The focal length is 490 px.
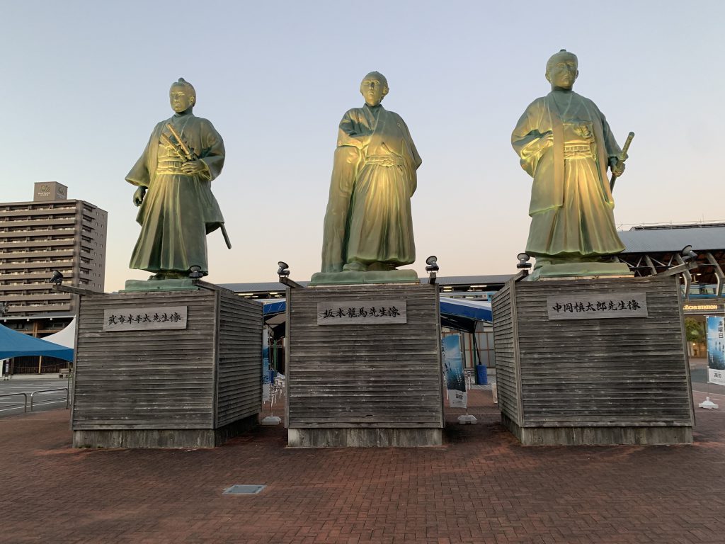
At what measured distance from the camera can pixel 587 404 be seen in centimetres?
776

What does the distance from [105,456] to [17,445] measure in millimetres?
2533

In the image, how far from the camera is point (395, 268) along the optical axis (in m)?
9.06

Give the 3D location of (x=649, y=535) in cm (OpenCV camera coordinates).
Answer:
(245, 224, 416)

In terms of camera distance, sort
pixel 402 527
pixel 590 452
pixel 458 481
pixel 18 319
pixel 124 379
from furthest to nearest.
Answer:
pixel 18 319, pixel 124 379, pixel 590 452, pixel 458 481, pixel 402 527

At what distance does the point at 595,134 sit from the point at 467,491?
6581 mm

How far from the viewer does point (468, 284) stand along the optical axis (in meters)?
36.7

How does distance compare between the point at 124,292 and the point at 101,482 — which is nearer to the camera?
the point at 101,482

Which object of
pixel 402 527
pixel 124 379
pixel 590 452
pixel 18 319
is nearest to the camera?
pixel 402 527

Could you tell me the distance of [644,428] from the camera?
7.68 metres

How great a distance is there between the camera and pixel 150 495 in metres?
5.69

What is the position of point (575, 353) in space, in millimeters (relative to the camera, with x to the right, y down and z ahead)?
(3454, 1312, 7895)

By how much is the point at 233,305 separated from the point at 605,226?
6911 mm

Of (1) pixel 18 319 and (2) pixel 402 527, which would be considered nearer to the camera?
(2) pixel 402 527

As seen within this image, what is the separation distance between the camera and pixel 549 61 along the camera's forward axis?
920cm

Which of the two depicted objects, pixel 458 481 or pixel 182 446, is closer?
pixel 458 481

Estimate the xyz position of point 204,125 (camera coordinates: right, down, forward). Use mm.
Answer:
(-3095, -2873, 9586)

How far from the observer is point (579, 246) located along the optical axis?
851 cm

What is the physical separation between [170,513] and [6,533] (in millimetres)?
1433

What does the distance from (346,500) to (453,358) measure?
734 cm

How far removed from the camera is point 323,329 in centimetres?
833

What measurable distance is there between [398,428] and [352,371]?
1193 mm

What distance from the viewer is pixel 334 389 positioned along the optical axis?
8164 millimetres
